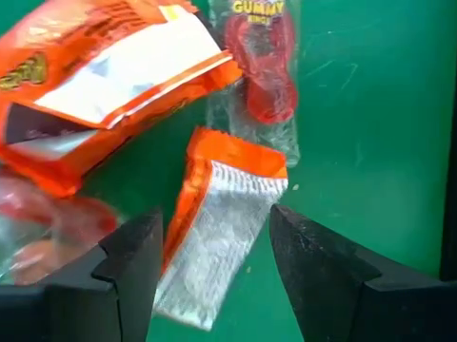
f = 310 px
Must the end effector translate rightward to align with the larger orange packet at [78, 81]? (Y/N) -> N
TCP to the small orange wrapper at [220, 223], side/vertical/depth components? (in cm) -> 0.1 left / 0.2 down / 0.2 forward
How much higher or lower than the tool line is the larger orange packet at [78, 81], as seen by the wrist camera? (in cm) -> 4.8 up
